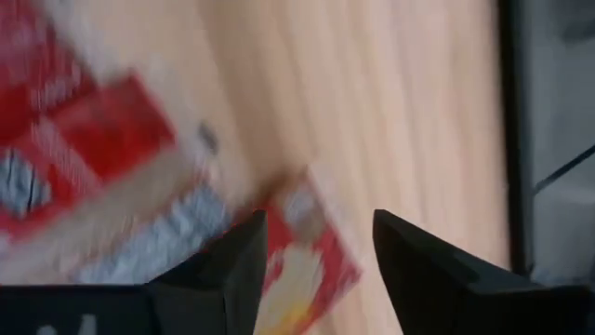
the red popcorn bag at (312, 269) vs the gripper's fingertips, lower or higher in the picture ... lower
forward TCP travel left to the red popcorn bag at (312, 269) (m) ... 0.077
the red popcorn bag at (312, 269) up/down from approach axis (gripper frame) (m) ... 0.084 down
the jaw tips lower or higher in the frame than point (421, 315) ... higher
